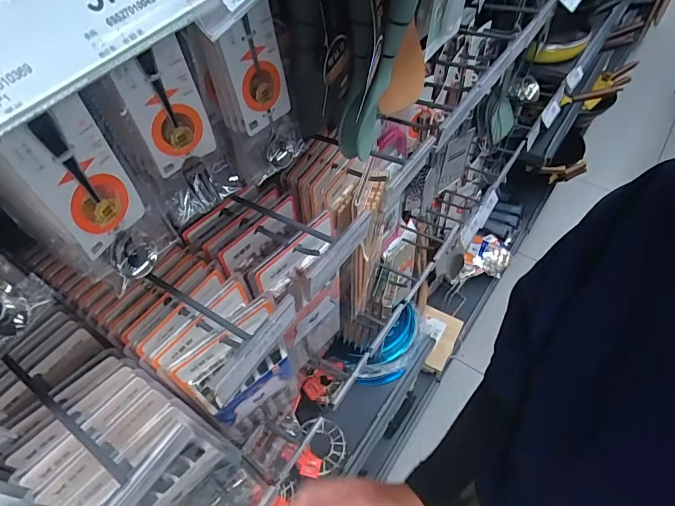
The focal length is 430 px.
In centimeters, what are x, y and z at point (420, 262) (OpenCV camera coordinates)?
(23.3, 2.7, 120.8)

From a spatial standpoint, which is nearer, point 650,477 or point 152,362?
point 650,477

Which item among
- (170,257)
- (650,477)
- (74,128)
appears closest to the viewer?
(74,128)

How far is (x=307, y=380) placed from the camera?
1.118 m

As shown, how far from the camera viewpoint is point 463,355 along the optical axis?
5.501 ft

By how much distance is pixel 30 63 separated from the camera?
0.131 meters

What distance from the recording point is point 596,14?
1.499 meters

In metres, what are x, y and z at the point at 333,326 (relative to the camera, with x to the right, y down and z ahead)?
(-0.006, 0.124, 0.731)

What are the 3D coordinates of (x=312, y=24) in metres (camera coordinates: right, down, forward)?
(-0.023, -0.209, 0.387)

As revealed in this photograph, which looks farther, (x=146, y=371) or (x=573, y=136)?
(x=573, y=136)

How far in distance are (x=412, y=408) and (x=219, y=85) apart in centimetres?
130.3

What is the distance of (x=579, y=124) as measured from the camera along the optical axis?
224.6 centimetres

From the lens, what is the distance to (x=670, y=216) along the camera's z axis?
269 millimetres

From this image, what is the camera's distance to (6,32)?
126 mm

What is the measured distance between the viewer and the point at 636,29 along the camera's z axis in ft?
6.711

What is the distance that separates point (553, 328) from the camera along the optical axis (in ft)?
1.079

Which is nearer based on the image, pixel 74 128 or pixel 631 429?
pixel 74 128

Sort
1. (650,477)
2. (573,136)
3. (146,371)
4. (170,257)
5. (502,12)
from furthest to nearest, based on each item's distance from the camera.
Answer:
1. (573,136)
2. (502,12)
3. (170,257)
4. (146,371)
5. (650,477)

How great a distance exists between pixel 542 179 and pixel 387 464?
4.702 feet

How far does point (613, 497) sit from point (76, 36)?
41.8 centimetres

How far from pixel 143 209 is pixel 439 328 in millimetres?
1379

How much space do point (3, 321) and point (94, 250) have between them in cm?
7.5

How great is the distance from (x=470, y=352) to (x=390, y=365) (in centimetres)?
58.9
